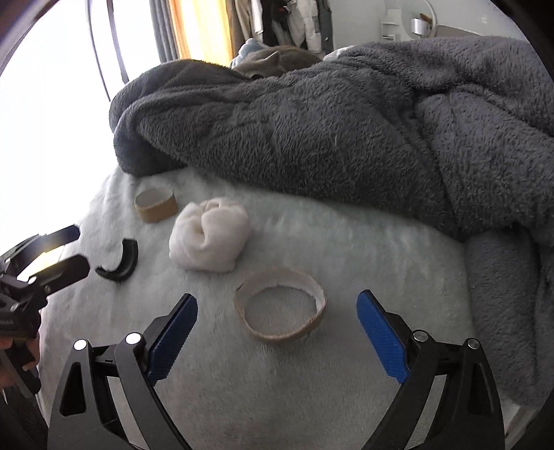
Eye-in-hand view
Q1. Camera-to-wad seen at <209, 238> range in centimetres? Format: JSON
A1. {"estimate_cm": 13.0}

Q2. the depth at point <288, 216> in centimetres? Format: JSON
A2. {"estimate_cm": 19.6}

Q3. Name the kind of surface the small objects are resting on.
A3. Grey fabric, like a sofa seat

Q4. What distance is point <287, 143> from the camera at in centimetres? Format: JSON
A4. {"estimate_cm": 18.4}

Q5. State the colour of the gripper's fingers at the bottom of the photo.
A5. Black

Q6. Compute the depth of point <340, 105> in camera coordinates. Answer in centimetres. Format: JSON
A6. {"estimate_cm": 17.4}

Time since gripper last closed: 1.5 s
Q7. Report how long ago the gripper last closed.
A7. The gripper last closed 1.5 s ago.

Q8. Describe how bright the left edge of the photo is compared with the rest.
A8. Much brighter, nearly washed out

